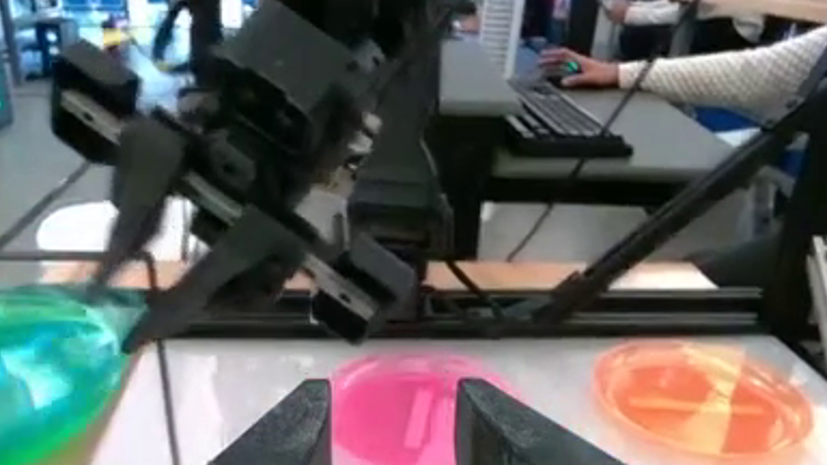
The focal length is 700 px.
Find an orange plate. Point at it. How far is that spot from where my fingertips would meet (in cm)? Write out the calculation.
Where the fingertips would meet: pixel (397, 423), depth ~ 11.0 cm
Orange plate: pixel (688, 392), depth ~ 55.7 cm
Forward = object depth - fingertip depth = 55.7 - 11.0 = 44.7 cm
Right of the fingertips ~ 27.5 cm
Down from the fingertips ~ 5.4 cm
Straight-line distance = sqrt(forward**2 + right**2 + down**2) = sqrt(44.7**2 + 27.5**2 + 5.4**2) = 52.8 cm
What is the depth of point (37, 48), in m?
4.905
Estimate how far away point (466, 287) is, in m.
0.688
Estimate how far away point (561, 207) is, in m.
0.941
